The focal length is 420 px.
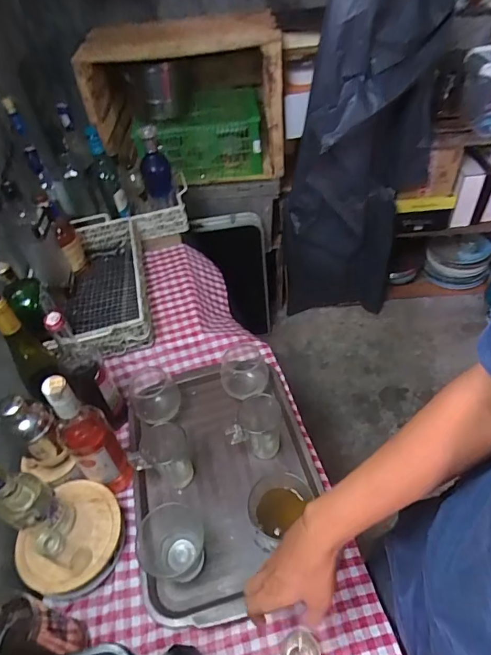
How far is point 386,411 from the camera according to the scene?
1526 mm

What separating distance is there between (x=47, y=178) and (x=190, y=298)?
47.3 cm

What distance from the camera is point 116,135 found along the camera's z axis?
4.341ft

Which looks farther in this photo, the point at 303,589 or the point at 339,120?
the point at 339,120

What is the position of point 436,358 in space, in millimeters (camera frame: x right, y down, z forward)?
(743, 121, 1618)

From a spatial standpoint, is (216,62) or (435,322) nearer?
(216,62)

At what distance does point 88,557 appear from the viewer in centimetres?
60.4

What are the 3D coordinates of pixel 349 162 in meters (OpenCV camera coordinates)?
(0.325, -0.516, 1.294)

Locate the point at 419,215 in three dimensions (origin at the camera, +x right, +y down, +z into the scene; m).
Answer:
(0.656, -0.421, 1.561)

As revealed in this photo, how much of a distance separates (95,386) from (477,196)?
58.88 inches

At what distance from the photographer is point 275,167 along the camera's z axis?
1.347 metres

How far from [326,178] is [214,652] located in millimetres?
1243

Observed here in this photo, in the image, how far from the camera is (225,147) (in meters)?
1.334

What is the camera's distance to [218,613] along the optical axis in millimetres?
575

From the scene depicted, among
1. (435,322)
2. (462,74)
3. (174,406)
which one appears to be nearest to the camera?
(174,406)

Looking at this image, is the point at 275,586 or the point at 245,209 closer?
the point at 275,586

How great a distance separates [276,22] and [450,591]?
1.360 m

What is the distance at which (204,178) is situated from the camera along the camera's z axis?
1401mm

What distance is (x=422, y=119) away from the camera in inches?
51.16

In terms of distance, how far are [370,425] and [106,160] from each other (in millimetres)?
1207

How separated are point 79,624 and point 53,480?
203 mm

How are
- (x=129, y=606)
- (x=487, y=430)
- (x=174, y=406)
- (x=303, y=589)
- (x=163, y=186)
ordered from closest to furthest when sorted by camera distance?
(x=487, y=430)
(x=303, y=589)
(x=129, y=606)
(x=174, y=406)
(x=163, y=186)

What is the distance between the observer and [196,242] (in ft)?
4.533
